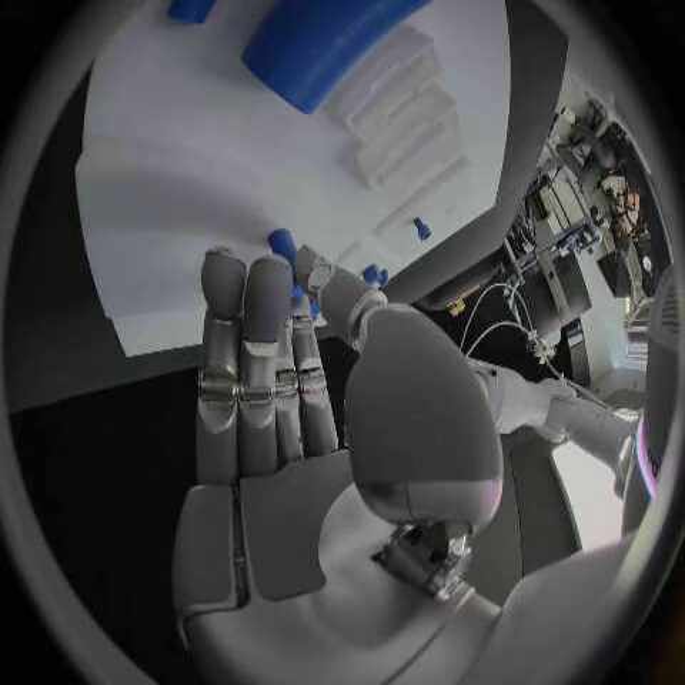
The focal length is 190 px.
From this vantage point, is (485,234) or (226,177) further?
(485,234)

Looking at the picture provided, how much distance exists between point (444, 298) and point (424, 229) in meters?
1.29

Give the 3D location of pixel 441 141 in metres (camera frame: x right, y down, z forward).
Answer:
(0.079, -0.121, 0.101)

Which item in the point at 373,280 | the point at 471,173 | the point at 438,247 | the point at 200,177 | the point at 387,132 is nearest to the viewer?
the point at 200,177

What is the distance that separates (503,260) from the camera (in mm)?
972

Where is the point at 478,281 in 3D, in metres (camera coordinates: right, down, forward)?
(1.009, -0.341, 1.120)

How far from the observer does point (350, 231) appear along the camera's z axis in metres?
0.17

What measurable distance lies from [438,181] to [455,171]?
0.02 meters

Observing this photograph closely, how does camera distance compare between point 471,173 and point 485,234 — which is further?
point 485,234

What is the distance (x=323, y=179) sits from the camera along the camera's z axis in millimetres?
109

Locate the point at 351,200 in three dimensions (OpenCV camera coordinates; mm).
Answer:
(12, -90, 137)

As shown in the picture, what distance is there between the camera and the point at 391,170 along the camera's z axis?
120mm

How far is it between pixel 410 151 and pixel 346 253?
0.11 m

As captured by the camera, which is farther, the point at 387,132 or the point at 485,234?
the point at 485,234

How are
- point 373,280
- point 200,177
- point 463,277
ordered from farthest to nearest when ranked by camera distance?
point 463,277 → point 373,280 → point 200,177

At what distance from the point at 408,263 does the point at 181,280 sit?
32.1 cm

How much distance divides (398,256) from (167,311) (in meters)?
0.29

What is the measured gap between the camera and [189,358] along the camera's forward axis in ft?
0.87

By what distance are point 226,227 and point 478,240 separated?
474mm

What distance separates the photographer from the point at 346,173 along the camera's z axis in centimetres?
11.1

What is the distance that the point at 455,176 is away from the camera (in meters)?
0.14

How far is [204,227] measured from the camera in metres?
0.10

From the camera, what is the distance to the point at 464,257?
1.412ft
